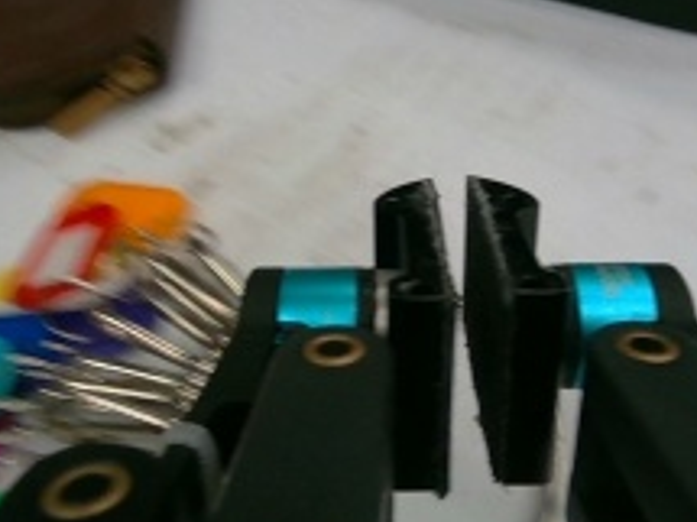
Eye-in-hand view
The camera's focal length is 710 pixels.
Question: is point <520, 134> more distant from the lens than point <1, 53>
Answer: no

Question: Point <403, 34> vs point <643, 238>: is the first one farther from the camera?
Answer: yes

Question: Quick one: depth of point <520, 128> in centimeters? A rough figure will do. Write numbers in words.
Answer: twenty centimetres

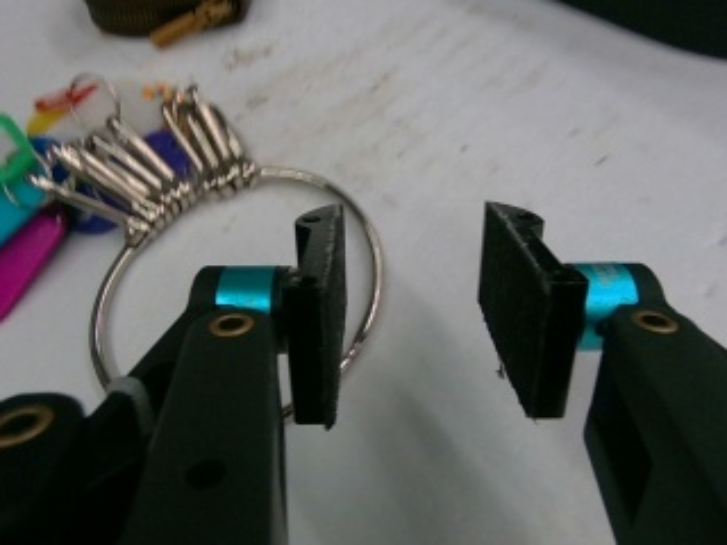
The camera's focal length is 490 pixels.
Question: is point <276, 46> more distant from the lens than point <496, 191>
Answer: yes

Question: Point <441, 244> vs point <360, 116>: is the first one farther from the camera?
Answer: no

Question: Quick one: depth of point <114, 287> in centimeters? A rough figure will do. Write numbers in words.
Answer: fifteen centimetres

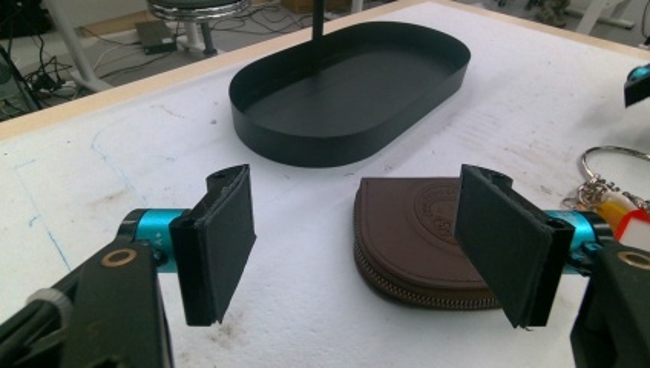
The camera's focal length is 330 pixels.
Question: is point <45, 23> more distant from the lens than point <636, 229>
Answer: yes

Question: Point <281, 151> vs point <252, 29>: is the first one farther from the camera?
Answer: no

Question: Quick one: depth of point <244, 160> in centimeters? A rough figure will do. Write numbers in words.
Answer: twenty-seven centimetres

